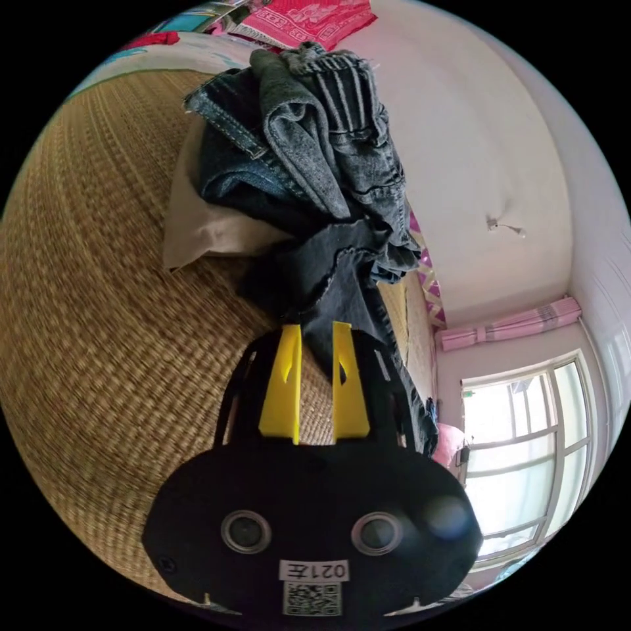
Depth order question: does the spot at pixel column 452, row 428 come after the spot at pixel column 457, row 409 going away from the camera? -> no
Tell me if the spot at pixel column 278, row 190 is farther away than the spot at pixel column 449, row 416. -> no
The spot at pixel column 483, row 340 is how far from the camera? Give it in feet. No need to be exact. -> Looks like 7 ft.
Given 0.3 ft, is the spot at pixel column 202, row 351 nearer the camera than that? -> no
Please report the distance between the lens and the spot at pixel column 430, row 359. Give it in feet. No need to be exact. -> Estimated at 5 ft.
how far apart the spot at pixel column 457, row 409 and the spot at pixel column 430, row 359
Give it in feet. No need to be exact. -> About 3 ft apart.
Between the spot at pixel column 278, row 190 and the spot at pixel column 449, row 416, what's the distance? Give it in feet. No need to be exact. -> Somewhere around 9 ft.
